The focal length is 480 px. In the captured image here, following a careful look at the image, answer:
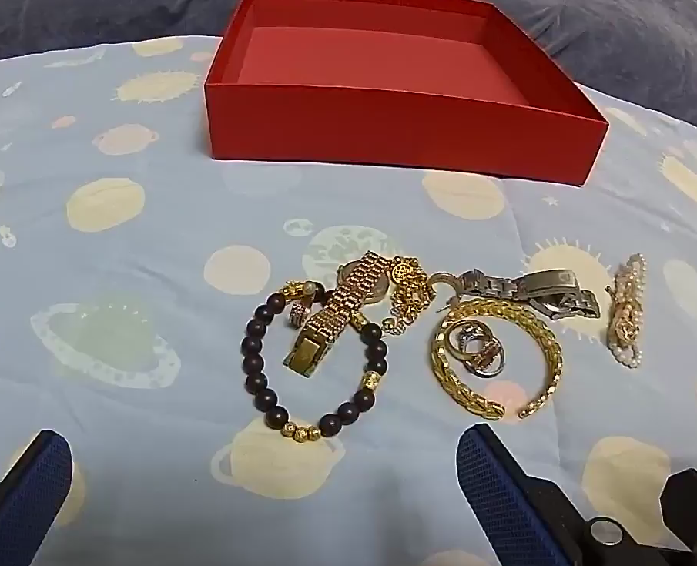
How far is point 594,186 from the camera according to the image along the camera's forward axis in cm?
29.2

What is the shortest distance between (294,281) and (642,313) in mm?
187

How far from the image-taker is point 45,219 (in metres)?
0.217

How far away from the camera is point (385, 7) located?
0.406m

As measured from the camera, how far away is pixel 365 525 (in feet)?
0.469

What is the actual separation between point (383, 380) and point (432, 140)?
14.6 centimetres

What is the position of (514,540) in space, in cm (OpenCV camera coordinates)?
(3.5, 5.0, 8.2)

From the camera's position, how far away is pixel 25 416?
5.77 inches

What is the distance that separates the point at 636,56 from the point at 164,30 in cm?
91.8

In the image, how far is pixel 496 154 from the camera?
269 mm

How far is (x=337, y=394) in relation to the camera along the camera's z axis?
0.175 metres

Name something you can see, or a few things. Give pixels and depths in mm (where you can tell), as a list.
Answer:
- gold braided bangle (551, 349)
- empty red box (398, 132): 256 mm
- silver watch (533, 293): 212 mm
- gold watch band (337, 307)
- dark bead bracelet (310, 374)

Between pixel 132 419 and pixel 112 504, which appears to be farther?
pixel 132 419

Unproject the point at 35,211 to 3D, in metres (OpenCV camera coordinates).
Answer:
(-0.170, -0.042, 0.220)

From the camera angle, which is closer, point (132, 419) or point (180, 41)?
point (132, 419)

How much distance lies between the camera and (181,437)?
6.07 inches

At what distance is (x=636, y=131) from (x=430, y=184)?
0.271 metres

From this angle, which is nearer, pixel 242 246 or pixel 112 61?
pixel 242 246
